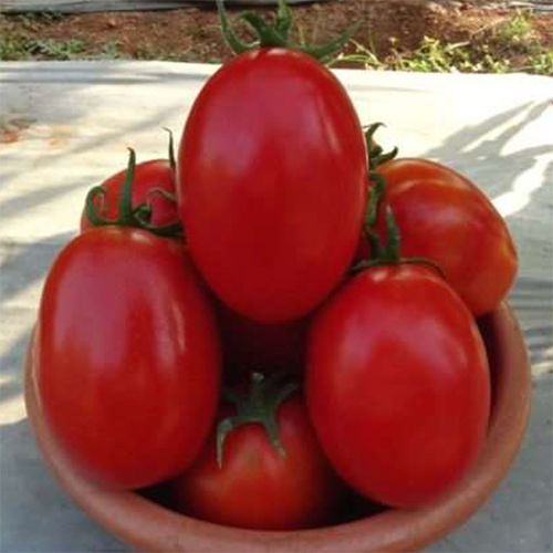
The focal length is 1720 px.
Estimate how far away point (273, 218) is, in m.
0.468
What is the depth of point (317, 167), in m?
0.465
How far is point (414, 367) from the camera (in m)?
0.474
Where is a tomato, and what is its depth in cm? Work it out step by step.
Location: (272, 184)
Opposite edges: (272, 49), (272, 321)
Apparent size = 321 - 49 = 272 px
Physical size ~ 7.4 cm
Distance from the camera = focal length * physical size / apparent size = 1720 * 7.4 / 272 = 46.8 cm
